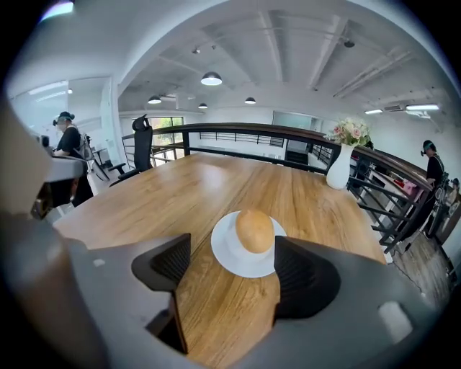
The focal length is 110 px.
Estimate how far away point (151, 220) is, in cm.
23.7
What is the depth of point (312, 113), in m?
3.98
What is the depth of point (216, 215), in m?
0.27
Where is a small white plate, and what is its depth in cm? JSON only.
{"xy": [229, 257], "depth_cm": 17.0}
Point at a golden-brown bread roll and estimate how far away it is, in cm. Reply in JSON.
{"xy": [255, 229], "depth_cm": 16.8}
